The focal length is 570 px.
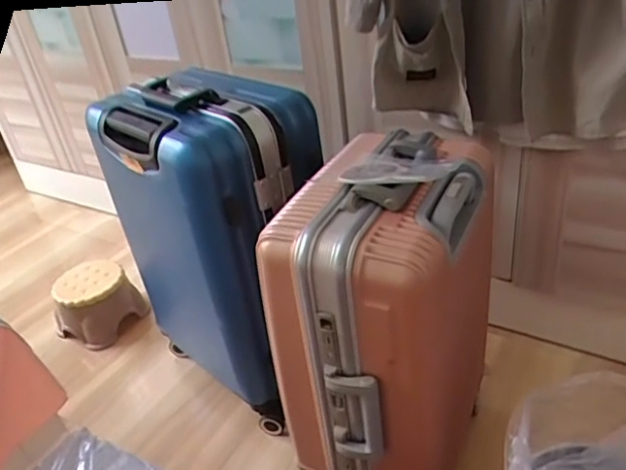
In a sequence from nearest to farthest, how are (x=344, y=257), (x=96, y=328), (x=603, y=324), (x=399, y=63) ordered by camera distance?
(x=344, y=257)
(x=399, y=63)
(x=603, y=324)
(x=96, y=328)

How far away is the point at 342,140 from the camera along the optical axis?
1.502 m

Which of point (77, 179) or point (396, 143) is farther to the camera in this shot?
point (77, 179)

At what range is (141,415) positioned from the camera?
158.0 cm

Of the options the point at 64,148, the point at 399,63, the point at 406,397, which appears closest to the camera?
the point at 406,397

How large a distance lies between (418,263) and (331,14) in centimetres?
78.3

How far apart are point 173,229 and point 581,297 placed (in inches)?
36.08

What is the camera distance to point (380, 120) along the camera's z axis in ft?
4.420

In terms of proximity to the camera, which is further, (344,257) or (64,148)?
(64,148)

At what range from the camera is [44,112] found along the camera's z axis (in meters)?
2.292

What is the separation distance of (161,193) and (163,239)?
0.137 meters

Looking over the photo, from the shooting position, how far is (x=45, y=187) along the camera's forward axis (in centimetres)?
266.1

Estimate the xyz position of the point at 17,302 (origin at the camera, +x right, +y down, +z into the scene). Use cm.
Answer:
(-102.8, 23.5, 196.9)

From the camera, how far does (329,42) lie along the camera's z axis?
51.92 inches

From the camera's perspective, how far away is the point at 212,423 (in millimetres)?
1459

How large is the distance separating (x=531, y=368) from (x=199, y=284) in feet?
2.780

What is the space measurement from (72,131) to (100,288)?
93.2cm

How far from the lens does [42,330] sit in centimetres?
193.9

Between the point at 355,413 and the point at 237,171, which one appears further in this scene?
the point at 237,171

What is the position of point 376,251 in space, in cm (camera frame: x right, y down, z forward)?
(7.6, 2.1, 68.3)

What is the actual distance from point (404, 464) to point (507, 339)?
2.172ft

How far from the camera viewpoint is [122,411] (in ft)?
5.196

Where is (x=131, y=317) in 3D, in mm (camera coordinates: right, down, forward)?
(-540, 244, 1681)
